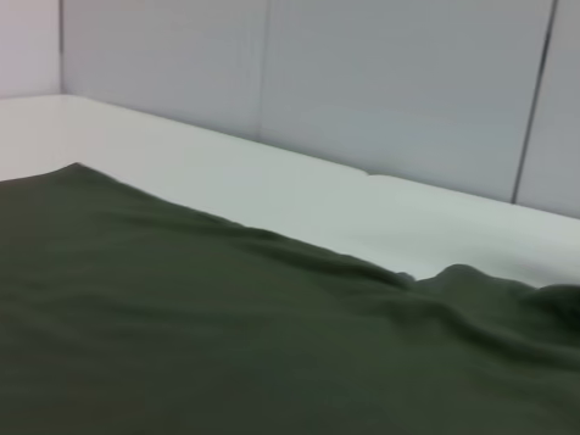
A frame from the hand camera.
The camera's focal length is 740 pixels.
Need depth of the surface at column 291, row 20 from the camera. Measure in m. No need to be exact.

about 0.99 metres

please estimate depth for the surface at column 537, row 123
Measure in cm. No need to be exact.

about 86 centimetres

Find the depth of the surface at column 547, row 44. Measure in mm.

about 838 millimetres

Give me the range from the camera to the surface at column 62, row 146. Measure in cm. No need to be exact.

about 92 centimetres

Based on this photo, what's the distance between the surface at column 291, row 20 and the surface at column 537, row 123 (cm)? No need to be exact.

about 35 centimetres

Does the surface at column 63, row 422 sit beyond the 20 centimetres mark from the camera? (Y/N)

Y

